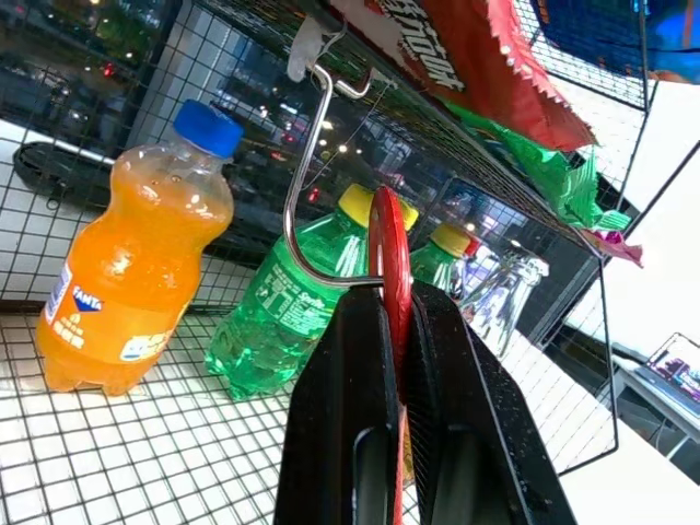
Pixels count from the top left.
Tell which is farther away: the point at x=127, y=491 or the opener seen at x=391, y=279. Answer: the point at x=127, y=491
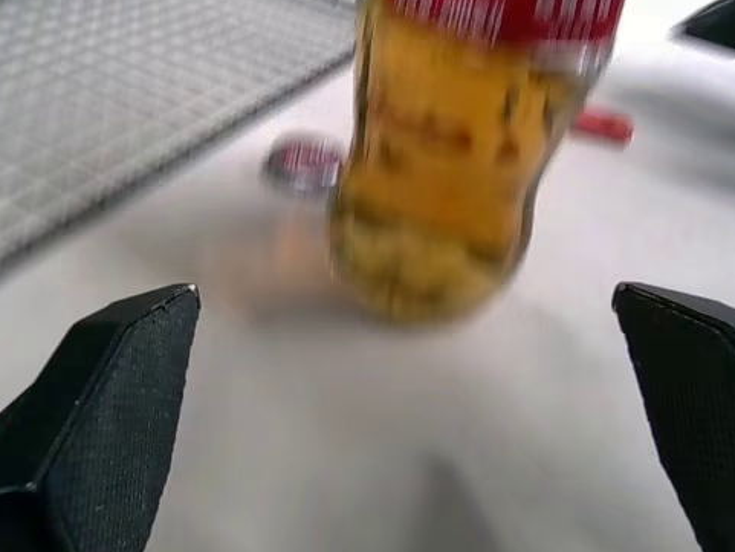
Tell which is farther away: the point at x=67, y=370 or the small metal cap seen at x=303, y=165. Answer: the small metal cap seen at x=303, y=165
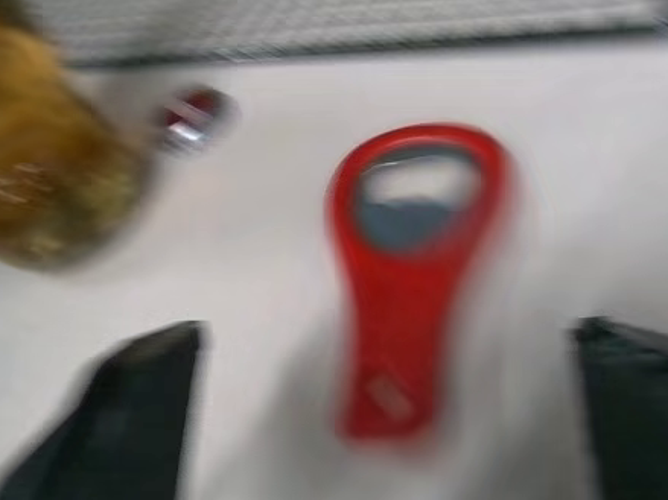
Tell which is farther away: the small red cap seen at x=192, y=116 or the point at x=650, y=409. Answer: the small red cap seen at x=192, y=116
